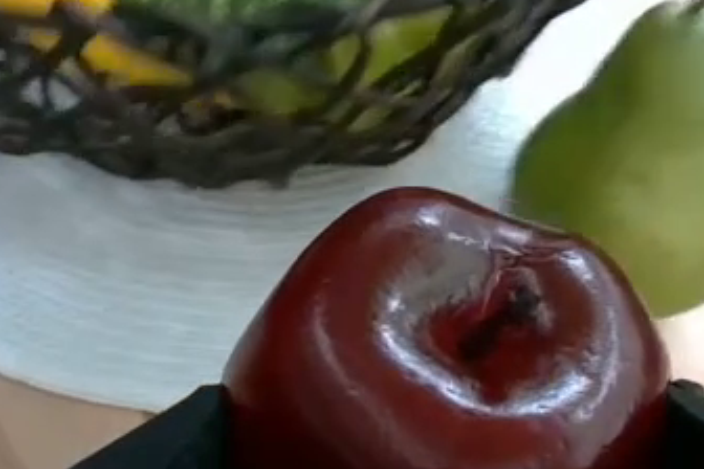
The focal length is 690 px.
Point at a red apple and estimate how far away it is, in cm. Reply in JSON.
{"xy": [447, 426], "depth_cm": 8.4}
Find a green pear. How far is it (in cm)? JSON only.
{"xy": [642, 151], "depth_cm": 18.9}
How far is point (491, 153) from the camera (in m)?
0.262
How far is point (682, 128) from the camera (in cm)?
18.5
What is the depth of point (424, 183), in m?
0.250
